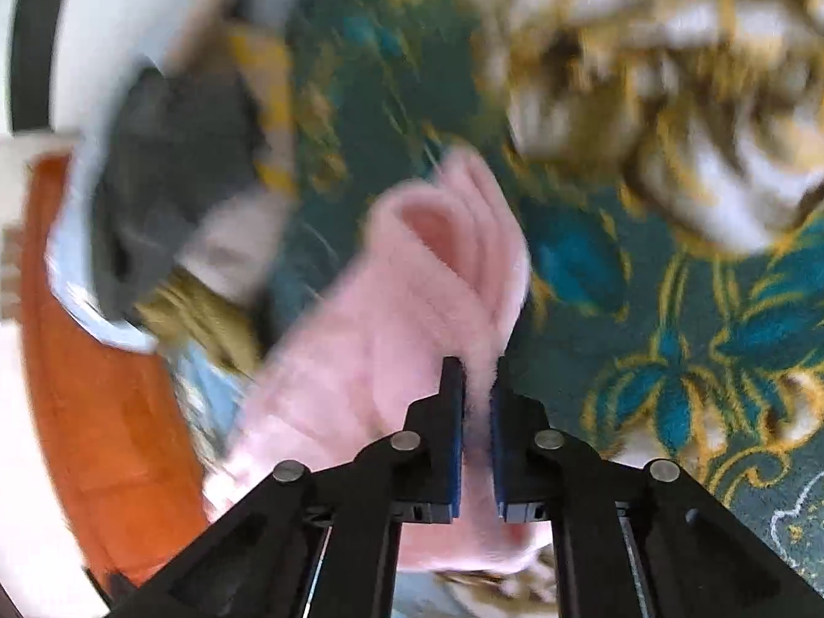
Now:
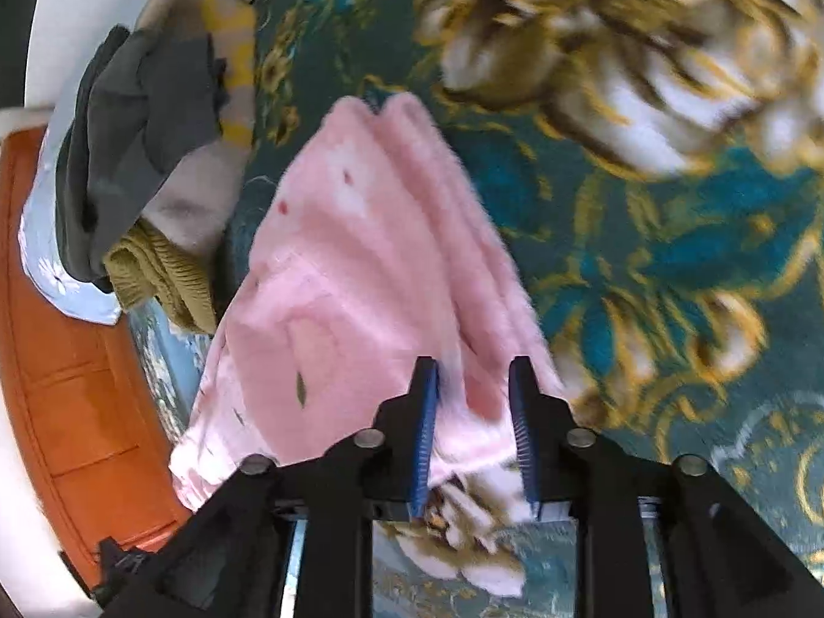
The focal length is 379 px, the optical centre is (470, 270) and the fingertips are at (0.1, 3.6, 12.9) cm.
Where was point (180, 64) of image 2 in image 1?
[210, 113]
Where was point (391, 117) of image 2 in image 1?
[456, 186]
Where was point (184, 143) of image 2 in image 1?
[218, 190]
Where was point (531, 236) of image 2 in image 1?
[611, 315]
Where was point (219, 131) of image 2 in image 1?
[254, 175]
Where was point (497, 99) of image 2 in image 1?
[573, 167]
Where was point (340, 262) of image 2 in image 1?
[393, 337]
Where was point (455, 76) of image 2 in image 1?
[525, 137]
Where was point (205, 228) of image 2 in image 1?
[246, 279]
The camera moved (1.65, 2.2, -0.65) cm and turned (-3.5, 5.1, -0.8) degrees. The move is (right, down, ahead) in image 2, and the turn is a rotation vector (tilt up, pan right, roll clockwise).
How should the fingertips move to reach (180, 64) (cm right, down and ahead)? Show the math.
Match in image 1: (210, 113)
Lens distortion: too large to triangulate
Depth by eye ≈ 15.5 cm
Right of the camera ≈ -18.0 cm
Down from the camera ≈ -12.8 cm
Offset = (right, down, depth) - fingertips = (-18.0, -12.8, 15.5) - (0.1, 3.6, 12.9) = (-18.1, -16.4, 2.6) cm
Between the fingers? no
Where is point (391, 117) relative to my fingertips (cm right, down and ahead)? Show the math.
Match in image 1: (456, 186)
Lens distortion: too large to triangulate
Depth by eye ≈ 14.5 cm
Right of the camera ≈ -3.3 cm
Down from the camera ≈ -6.4 cm
Offset = (right, down, depth) - fingertips = (-3.3, -6.4, 14.5) - (0.1, 3.6, 12.9) = (-3.4, -10.0, 1.6) cm
Between the fingers? no
